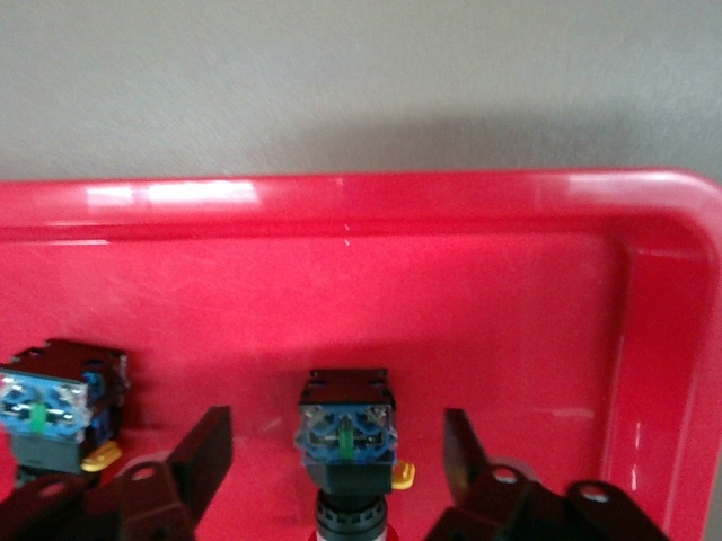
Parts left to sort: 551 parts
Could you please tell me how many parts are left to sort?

There are 551 parts left to sort.

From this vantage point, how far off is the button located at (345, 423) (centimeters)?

15.4 centimetres

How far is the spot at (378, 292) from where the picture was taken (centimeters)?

17.2 centimetres

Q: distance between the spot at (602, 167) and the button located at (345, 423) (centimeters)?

13.2 centimetres

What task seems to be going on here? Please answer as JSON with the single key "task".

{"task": "picking up a switch-like part from a red tray"}

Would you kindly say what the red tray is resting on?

On a plain grey surface.

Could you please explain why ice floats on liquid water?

Ice floats because it is less dense than liquid water.

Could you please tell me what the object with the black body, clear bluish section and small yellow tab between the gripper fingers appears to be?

It appears to be an electrical push-button switch with a contact block.

